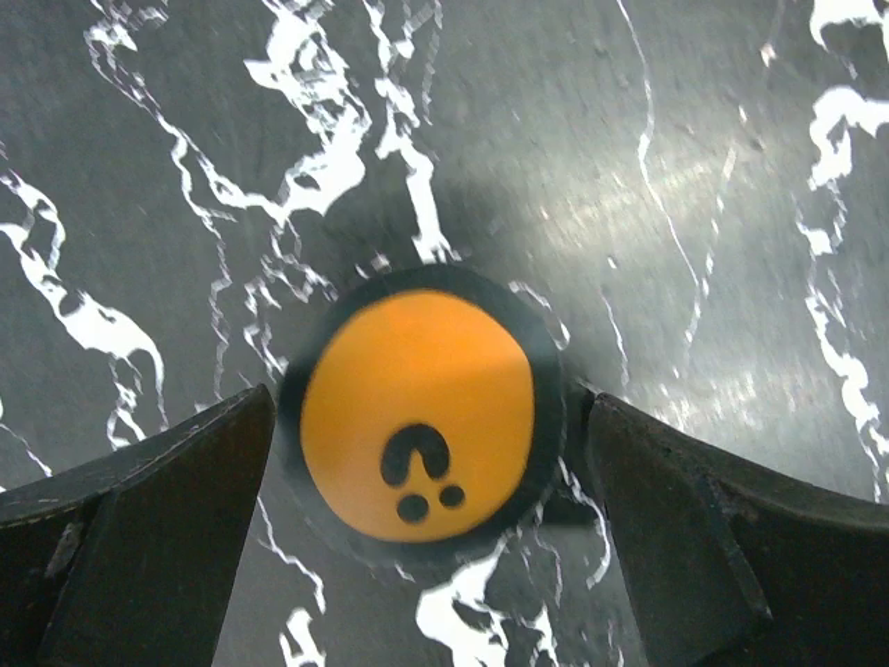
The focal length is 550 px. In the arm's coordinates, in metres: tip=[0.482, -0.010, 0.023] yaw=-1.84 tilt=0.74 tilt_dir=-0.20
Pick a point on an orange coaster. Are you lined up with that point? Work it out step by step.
Orange coaster: at (417, 403)
Where the gripper would land if it went straight down: (429, 401)
Gap right in the image ≈ -0.004 m
Gap up in the image ≈ -0.001 m
Image right, in the arm's axes = (cos(yaw), sin(yaw)) = (cos(-1.84), sin(-1.84)) = (-0.266, -0.964)
Image up, in the arm's axes = (-sin(yaw), cos(yaw)) = (0.964, -0.266)
Move = gap right × image right + gap up × image up = -0.004 × (-0.266, -0.964) + (-0.001) × (0.964, -0.266) = (0.000, 0.004) m
Goal = tip + move = (0.482, -0.010) + (0.000, 0.004) = (0.482, -0.006) m
Distance to move = √(0.000² + 0.004²) = 0.004 m
Lined up (within 0.02 m)? 0.004 < 0.02, so yes
